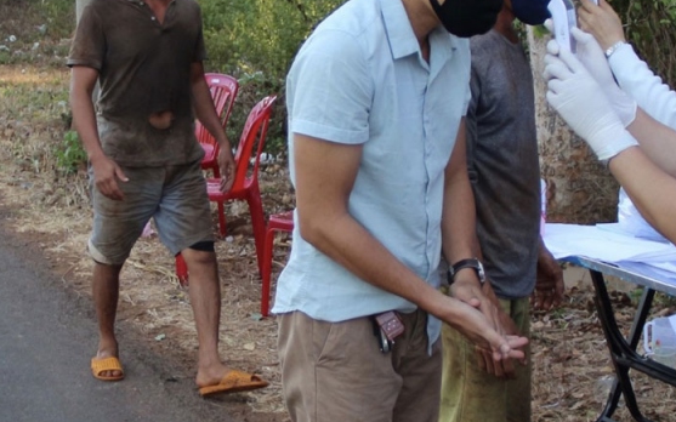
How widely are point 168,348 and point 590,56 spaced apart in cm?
394

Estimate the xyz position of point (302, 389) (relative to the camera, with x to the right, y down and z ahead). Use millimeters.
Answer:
(-77, 391, 2919)

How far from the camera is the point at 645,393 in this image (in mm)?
5498

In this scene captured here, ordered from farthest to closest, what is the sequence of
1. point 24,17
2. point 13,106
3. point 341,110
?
point 24,17
point 13,106
point 341,110

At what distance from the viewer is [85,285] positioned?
761cm

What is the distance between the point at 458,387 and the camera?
3628 mm

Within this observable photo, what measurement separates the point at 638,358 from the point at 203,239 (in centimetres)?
216

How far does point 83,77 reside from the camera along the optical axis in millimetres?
5770

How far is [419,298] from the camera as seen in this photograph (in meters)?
2.85

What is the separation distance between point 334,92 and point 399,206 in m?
0.33

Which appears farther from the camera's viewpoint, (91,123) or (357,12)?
(91,123)

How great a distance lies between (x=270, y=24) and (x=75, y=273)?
4.10 m

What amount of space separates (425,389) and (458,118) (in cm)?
63

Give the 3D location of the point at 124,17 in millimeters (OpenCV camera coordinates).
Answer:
(-916, -828, 5784)

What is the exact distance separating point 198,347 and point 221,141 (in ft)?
3.18

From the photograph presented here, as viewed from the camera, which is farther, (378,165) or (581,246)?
(581,246)

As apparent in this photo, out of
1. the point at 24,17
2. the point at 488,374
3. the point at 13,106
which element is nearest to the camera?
the point at 488,374

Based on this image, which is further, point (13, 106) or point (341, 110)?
point (13, 106)

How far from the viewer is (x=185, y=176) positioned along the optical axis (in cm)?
595

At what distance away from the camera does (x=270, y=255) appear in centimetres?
682

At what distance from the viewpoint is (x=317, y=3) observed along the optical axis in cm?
1173

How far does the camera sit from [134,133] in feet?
19.2

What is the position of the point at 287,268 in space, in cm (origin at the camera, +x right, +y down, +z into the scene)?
(-11, 13, 301)
